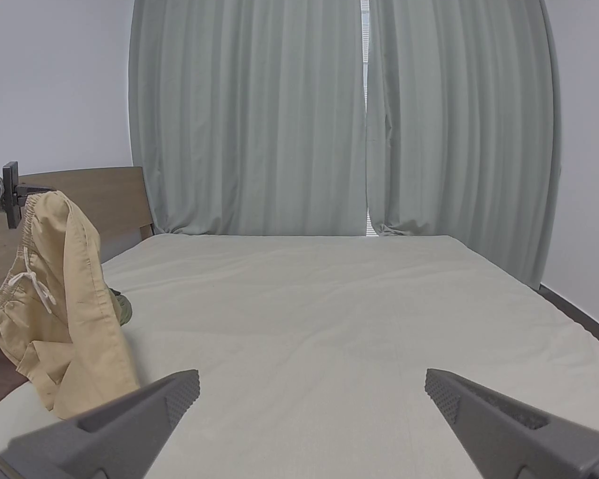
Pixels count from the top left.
In camera coordinates, the spot at column 276, row 84 has a depth of 1.26 m.
The image puts the spot at column 532, row 305 at a depth of 0.57 m.
In camera coordinates, the spot at column 125, row 136 has a depth of 1.36 m.
Seen from the camera, the spot at column 243, row 414 lies at a depth of 0.35 m.
The image puts the spot at column 257, row 124 at a depth of 1.34 m.
The vector from the spot at column 174, row 210 to the spot at column 257, row 124 has a length of 0.77 m.
